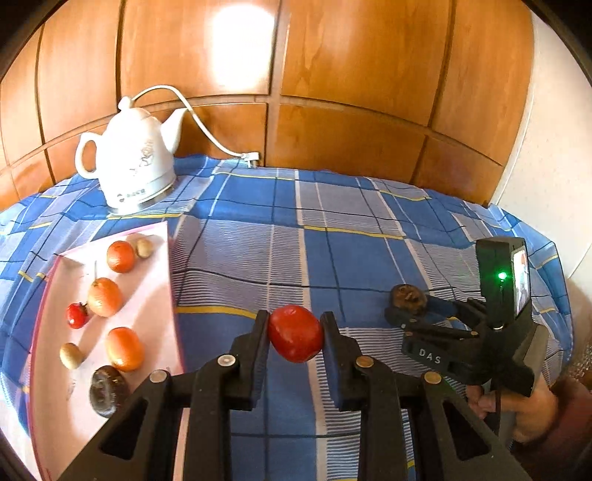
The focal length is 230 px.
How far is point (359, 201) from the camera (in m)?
0.401
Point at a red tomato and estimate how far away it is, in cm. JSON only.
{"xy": [295, 331], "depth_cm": 10.2}
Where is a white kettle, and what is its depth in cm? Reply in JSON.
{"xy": [134, 172], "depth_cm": 27.3}
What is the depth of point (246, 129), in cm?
43.2
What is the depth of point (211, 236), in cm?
28.1
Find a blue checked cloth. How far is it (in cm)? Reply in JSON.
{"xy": [268, 239], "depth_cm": 29.5}
